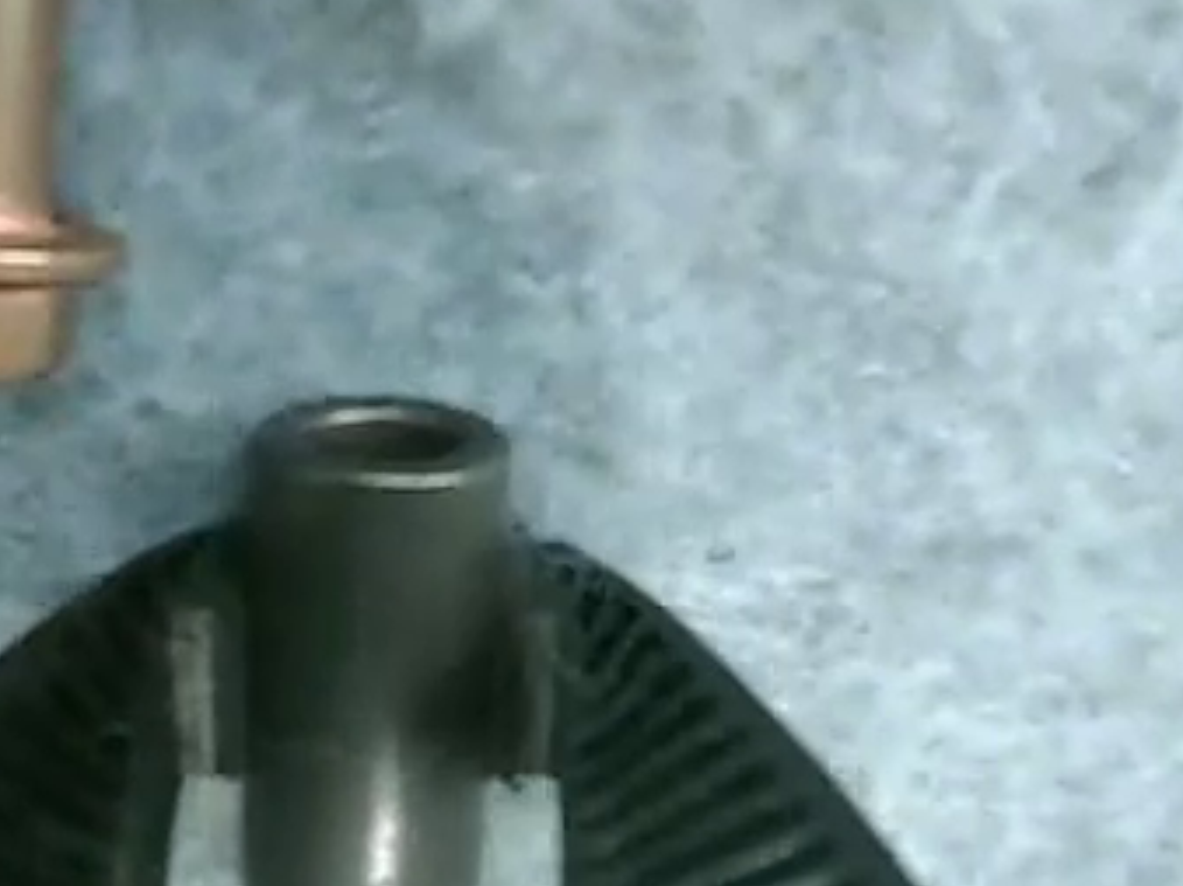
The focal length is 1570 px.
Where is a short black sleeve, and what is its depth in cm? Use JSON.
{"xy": [376, 516], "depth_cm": 10.3}
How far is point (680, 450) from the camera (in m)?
0.120
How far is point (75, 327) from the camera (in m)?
0.115
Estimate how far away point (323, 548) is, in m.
0.104
